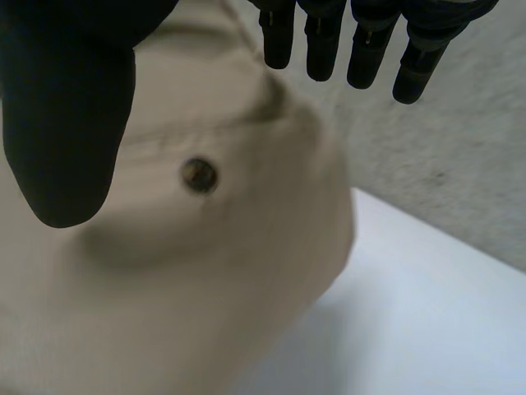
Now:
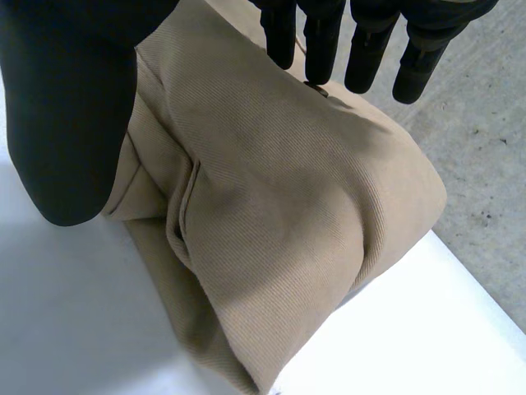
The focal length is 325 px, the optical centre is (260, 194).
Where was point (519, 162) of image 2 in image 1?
[441, 114]
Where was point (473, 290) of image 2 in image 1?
[451, 254]
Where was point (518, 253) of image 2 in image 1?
[481, 198]
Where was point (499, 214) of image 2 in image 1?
[447, 169]
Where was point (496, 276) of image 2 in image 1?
[473, 229]
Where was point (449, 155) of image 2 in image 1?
[380, 133]
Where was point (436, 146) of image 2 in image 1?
[365, 129]
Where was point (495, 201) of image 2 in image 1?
[438, 158]
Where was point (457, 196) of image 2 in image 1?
[405, 167]
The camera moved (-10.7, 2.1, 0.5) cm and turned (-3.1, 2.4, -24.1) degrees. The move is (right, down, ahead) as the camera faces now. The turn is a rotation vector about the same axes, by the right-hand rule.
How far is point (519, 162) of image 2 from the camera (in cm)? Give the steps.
In image 1: (441, 114)
Lens distortion: small
With the camera's turn undone = (441, 114) rotated by (3.1, -2.4, 24.1) degrees = (445, 175)
Parallax in x = 445 - 519 = -74 px
Pixels from centre = 445 - 260 = 185 px
Depth = (focal length * move right - pixels from centre * move ahead) / parallax = (325 * (-10.7) - 185 * 0.5) / (-74) = (-3477.5 - 92.5) / (-74) = -3570 / (-74) = 48.2 cm
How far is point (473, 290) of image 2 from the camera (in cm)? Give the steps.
In image 1: (451, 254)
Lens distortion: small
With the camera's turn undone = (451, 254) rotated by (3.1, -2.4, 24.1) degrees = (395, 303)
Parallax in x = 395 - 473 = -78 px
Pixels from centre = 395 - 260 = 135 px
Depth = (focal length * move right - pixels from centre * move ahead) / parallax = (325 * (-10.7) - 135 * 0.5) / (-78) = (-3477.5 - 67.5) / (-78) = -3545 / (-78) = 45.4 cm
